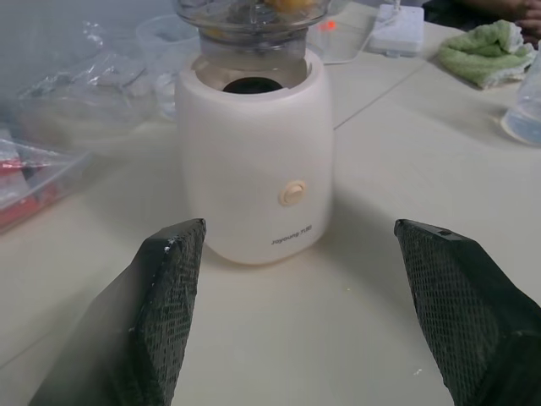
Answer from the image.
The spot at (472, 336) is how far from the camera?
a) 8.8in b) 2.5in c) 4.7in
b
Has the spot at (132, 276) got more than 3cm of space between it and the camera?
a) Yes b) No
a
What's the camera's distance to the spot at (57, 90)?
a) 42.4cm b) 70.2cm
a
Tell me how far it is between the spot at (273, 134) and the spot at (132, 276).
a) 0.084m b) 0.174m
b
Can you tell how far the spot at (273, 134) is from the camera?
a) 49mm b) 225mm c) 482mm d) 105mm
b
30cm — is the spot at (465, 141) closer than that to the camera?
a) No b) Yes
a
